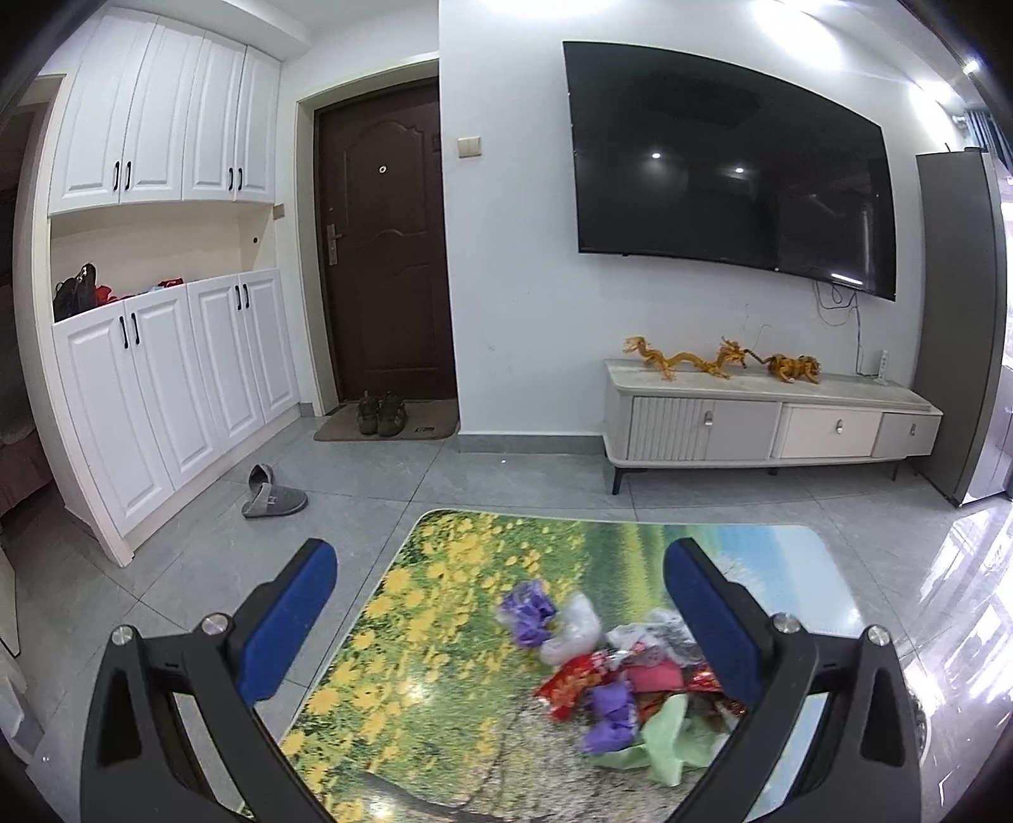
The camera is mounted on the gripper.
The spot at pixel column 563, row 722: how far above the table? 0.0 centimetres
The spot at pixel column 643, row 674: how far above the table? 3.0 centimetres
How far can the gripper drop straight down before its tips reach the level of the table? 24.2 centimetres
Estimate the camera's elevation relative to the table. 32.7 centimetres
